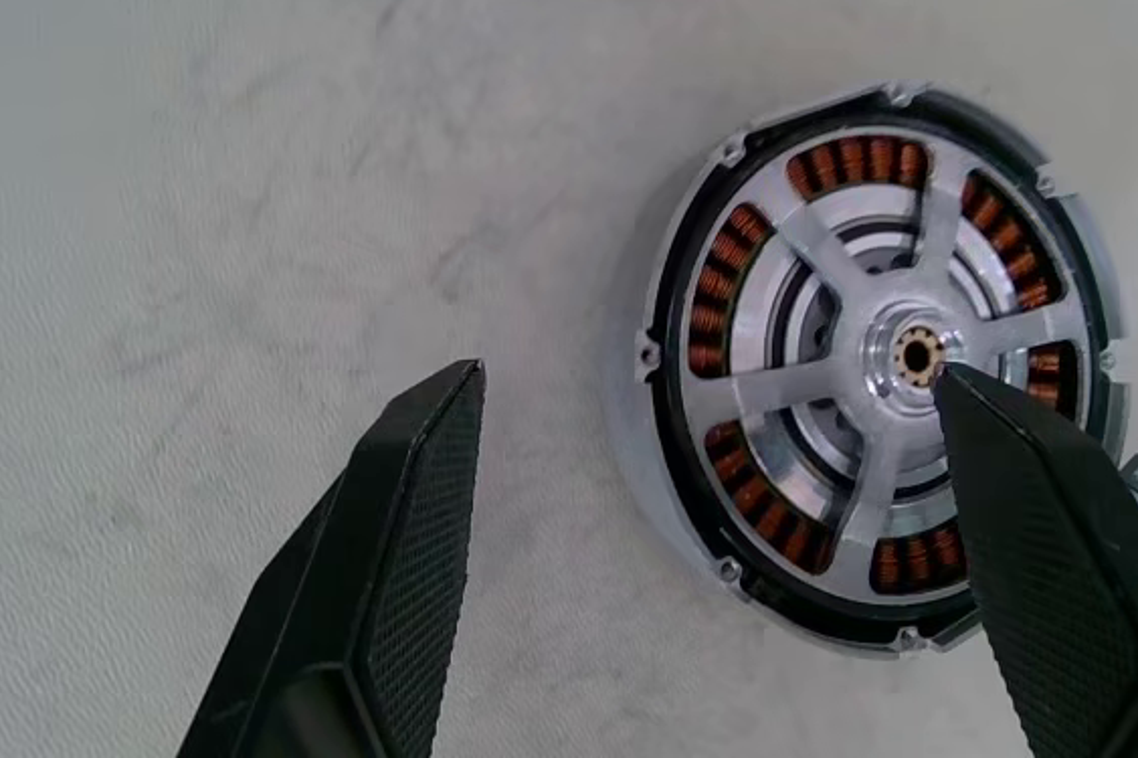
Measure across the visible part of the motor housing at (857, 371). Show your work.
True size: about 9.3 cm
Opposite edges: (695, 566), (1041, 151)
Size in the image = sqrt((1041 - 695)^2 + (566 - 151)^2) = 540 px
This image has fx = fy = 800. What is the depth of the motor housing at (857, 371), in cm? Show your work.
Depth = focal length * true size / size in the image = 800 * 9.3 / 540 = 13.8 cm
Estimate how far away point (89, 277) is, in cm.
12.6
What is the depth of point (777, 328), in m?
0.136
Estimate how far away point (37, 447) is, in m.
0.122
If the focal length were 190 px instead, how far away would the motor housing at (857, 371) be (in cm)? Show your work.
Depth = focal length * true size / size in the image = 190 * 9.3 / 540 = 3.3 cm
